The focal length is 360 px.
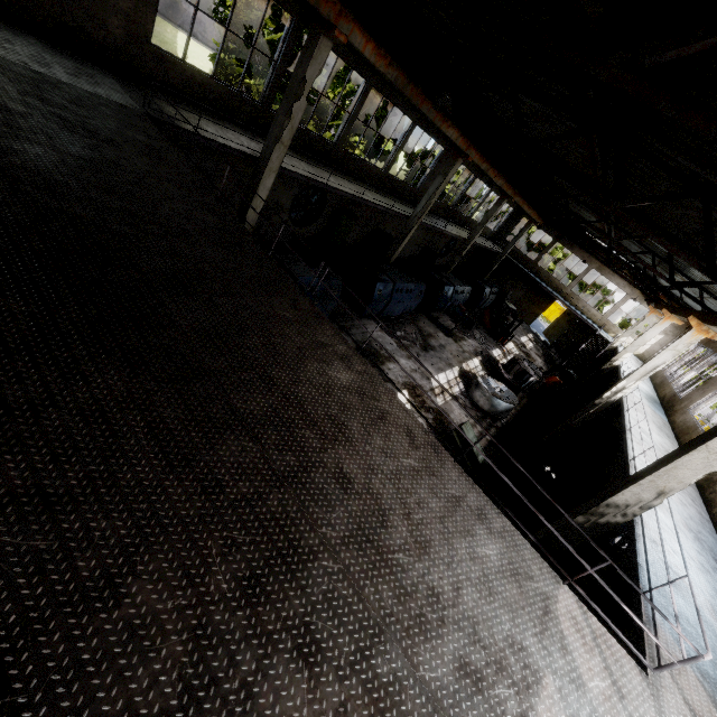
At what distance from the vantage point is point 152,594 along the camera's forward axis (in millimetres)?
2193

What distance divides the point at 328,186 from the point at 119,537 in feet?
45.5

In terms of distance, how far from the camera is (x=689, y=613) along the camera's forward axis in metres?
5.46

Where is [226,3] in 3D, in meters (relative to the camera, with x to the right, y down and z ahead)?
(-6.17, -16.63, 16.81)

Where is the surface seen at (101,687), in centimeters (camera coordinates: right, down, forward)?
(-131, 167, 182)

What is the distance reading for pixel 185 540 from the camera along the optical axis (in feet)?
8.18

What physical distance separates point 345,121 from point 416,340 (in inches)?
398

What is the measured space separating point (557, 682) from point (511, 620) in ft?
1.88

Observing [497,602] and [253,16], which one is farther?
[253,16]

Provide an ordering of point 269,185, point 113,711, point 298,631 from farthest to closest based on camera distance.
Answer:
1. point 269,185
2. point 298,631
3. point 113,711

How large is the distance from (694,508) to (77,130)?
15825mm

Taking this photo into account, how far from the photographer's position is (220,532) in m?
2.65

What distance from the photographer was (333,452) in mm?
3852

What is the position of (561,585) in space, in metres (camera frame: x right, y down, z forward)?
(2.45, 2.73, 4.32)

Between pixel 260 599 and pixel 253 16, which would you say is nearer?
pixel 260 599

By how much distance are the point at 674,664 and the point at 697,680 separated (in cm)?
125

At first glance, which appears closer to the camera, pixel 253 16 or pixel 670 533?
pixel 670 533

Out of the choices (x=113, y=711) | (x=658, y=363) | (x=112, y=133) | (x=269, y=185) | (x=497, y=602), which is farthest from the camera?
(x=658, y=363)

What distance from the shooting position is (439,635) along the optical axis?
3010mm

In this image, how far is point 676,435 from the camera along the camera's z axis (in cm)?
1499

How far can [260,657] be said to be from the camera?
7.41 ft

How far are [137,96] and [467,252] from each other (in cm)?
3197

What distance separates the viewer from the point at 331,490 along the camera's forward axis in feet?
11.4
